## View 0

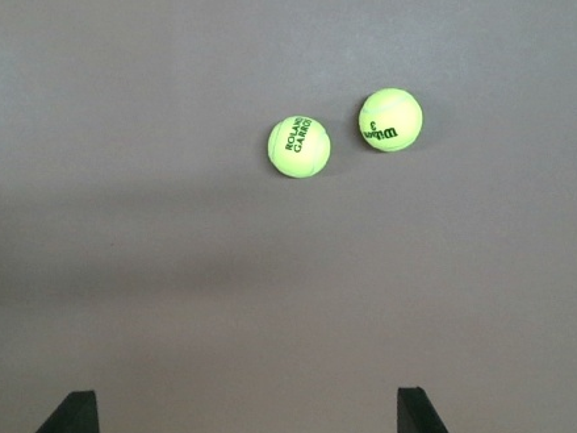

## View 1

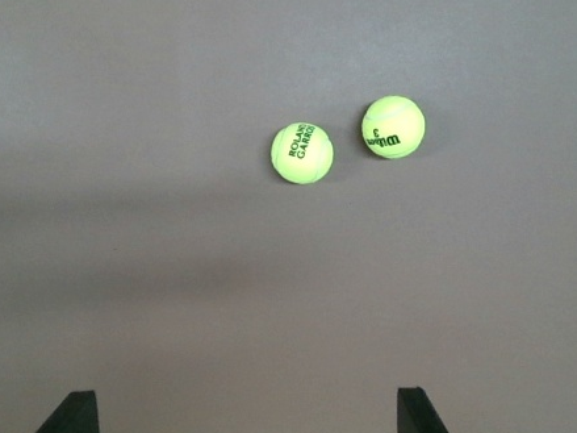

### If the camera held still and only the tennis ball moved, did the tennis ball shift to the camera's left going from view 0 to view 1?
Yes

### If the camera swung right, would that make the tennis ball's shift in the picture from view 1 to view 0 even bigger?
No

